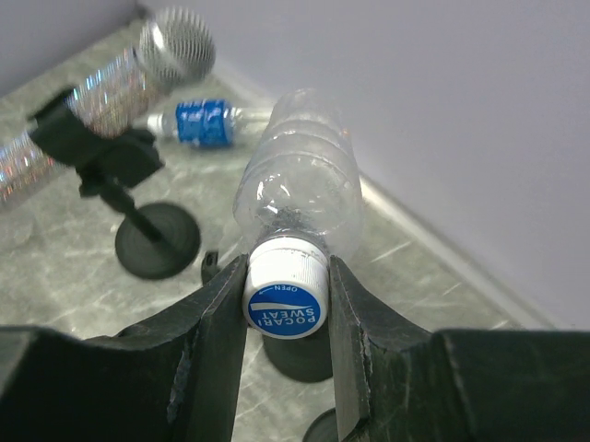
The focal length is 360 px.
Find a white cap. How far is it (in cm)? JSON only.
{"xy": [286, 290], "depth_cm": 11.8}
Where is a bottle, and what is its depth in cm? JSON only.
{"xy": [201, 122], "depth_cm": 50.9}
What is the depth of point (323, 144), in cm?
17.7
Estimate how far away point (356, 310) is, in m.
0.087
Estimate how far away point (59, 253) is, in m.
0.477
